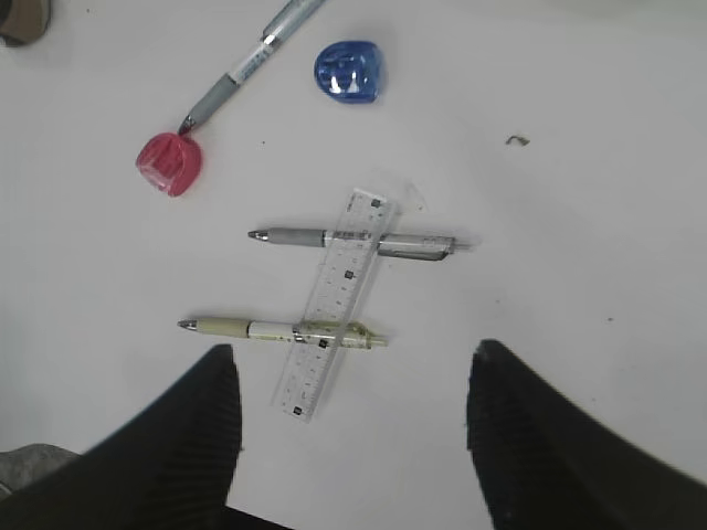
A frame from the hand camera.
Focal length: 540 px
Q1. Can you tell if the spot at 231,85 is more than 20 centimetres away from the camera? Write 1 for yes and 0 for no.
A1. 1

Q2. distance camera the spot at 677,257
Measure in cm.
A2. 31.6 centimetres

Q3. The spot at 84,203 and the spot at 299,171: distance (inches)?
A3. 6.8 inches

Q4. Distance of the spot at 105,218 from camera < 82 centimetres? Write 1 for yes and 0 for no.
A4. 1

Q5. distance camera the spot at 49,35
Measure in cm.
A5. 41.1 centimetres

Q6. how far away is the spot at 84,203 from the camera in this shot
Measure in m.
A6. 0.411 metres

